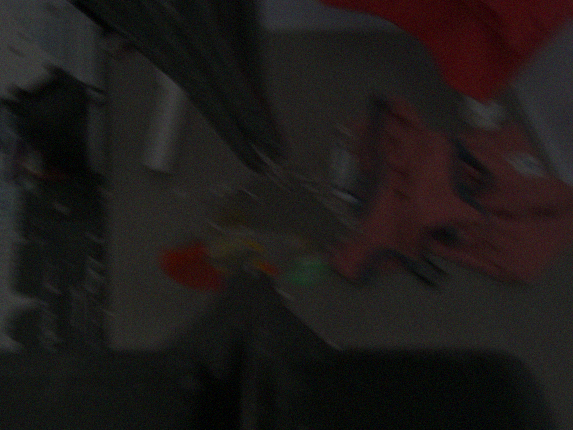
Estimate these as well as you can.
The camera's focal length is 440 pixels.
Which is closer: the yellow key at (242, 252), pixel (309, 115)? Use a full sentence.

Between the yellow key at (242, 252) and pixel (309, 115), the lens is nearest to the yellow key at (242, 252).

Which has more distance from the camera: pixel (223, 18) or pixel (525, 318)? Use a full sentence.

As for pixel (525, 318) and pixel (223, 18), the farther away is pixel (525, 318).

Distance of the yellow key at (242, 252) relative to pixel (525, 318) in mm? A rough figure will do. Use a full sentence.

The distance from pixel (525, 318) to the yellow key at (242, 252) is 555mm.

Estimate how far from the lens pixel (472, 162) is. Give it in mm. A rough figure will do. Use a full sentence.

Along the camera's viewing axis, pixel (472, 162) is 648mm out.

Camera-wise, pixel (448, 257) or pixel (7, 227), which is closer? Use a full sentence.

Of pixel (448, 257) and pixel (7, 227), the one in front from the camera's view is pixel (7, 227).

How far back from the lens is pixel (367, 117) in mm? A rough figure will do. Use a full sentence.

Seen from the camera, pixel (367, 117) lies at a depth of 676mm.

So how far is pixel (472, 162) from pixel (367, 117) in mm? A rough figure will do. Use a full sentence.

Measured in 3D, the distance from pixel (472, 162) to pixel (367, 117) is 166mm.

